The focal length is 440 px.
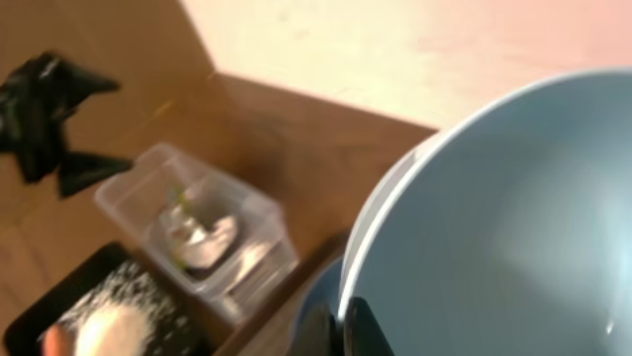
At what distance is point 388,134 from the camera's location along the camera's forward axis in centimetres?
69.3

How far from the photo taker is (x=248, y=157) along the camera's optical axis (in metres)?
0.774

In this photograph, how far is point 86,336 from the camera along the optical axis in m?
0.584

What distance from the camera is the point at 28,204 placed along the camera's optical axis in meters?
0.891

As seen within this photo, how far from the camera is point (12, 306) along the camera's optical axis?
2.268 ft

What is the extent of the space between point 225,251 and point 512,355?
517 mm

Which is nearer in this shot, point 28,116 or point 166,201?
point 28,116

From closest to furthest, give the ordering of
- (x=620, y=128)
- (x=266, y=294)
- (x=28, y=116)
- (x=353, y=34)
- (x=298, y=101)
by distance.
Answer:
(x=620, y=128) → (x=28, y=116) → (x=266, y=294) → (x=353, y=34) → (x=298, y=101)

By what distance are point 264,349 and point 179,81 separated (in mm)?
732

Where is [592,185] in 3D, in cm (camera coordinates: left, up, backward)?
(-7.9, -0.2, -12.2)

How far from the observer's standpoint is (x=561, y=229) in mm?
126

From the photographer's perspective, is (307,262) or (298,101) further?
(298,101)

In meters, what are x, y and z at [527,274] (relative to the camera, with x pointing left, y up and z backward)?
(-0.063, -0.029, -0.128)

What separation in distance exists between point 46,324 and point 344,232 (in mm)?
427

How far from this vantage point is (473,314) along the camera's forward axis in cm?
12.7

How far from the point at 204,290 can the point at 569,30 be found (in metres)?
0.455

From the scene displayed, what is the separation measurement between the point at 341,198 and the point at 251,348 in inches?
9.23

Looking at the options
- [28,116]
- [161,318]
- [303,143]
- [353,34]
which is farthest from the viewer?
[303,143]

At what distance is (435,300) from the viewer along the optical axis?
123 mm

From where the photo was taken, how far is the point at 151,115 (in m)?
1.011

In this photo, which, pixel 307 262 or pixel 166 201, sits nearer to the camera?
pixel 307 262

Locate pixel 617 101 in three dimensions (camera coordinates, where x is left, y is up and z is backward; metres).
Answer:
(-0.076, 0.019, -0.107)

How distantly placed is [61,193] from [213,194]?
0.226 m
